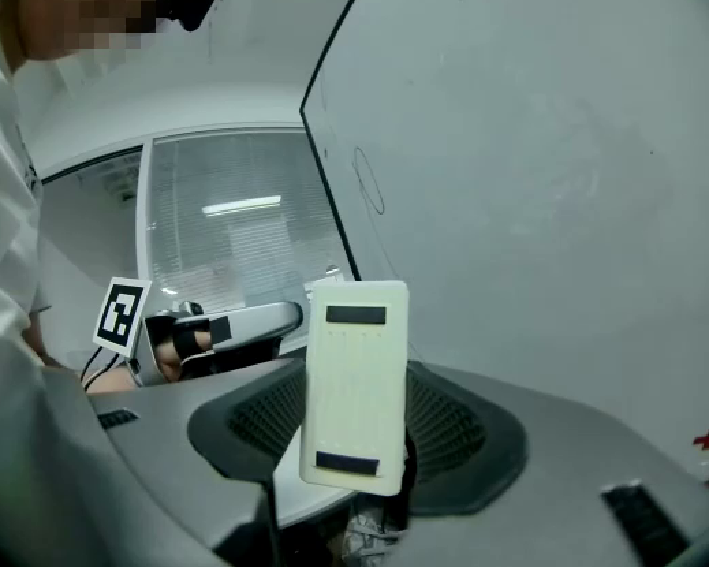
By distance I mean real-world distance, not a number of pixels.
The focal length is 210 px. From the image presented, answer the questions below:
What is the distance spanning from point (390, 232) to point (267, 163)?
3.796ft

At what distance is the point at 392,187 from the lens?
11.34 inches

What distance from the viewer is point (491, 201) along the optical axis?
7.11 inches

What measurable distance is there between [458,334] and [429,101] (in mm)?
304

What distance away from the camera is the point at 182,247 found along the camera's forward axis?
2.775ft

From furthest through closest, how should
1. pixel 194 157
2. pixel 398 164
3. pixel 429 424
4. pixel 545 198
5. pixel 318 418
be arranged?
pixel 194 157 → pixel 398 164 → pixel 545 198 → pixel 318 418 → pixel 429 424

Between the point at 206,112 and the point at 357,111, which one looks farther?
the point at 206,112

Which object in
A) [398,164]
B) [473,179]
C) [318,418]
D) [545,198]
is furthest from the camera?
[398,164]

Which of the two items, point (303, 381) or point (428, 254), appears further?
point (428, 254)

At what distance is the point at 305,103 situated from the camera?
0.430 m

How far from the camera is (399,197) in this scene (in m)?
0.283

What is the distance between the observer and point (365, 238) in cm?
37.7

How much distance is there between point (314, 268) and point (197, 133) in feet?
3.724

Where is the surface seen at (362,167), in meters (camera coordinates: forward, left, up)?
(0.328, -0.014, 0.203)

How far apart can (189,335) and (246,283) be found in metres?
0.929

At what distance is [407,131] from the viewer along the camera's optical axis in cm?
23.2

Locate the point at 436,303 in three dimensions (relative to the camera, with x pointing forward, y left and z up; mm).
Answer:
(280, -115, -30)

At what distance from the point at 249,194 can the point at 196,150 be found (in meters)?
0.454

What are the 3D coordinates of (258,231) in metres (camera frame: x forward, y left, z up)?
(1.028, 0.514, 0.271)

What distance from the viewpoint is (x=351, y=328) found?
0.110 meters

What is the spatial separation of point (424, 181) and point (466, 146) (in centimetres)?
6.9

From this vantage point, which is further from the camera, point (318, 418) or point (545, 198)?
point (545, 198)

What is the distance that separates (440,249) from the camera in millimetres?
251
